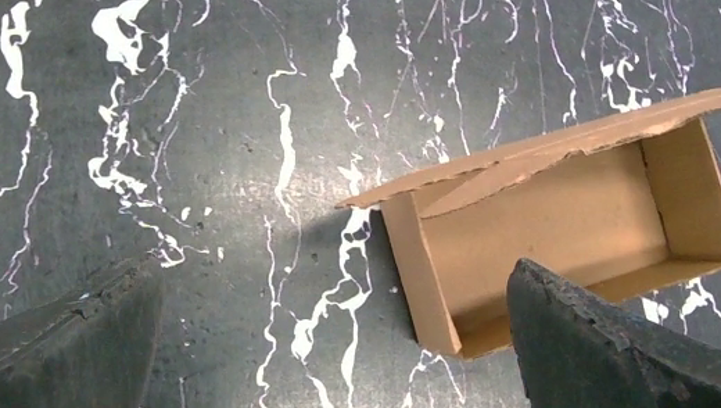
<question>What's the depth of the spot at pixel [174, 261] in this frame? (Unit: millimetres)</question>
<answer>314 mm.</answer>
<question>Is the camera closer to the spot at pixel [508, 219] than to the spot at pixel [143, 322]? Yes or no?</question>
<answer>No.</answer>
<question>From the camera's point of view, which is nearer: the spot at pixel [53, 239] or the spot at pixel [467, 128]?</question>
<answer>The spot at pixel [53, 239].</answer>
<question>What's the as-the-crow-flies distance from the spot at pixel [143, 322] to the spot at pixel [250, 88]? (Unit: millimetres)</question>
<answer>223 mm.</answer>
